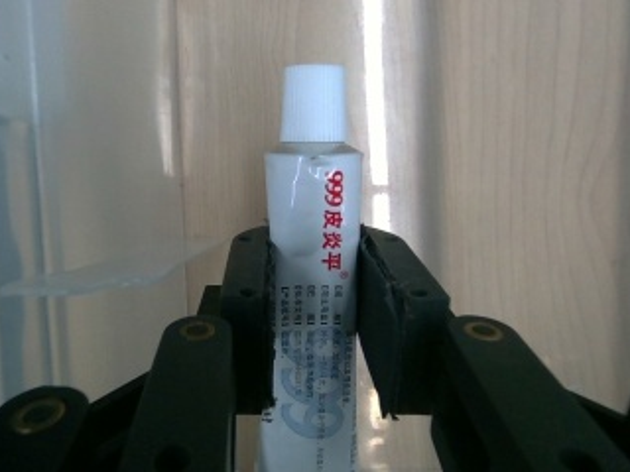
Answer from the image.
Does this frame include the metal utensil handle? no
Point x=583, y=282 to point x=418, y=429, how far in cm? approximately 8.3 centimeters
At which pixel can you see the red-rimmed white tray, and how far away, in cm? red-rimmed white tray not found
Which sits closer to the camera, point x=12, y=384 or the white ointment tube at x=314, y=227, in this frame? the white ointment tube at x=314, y=227
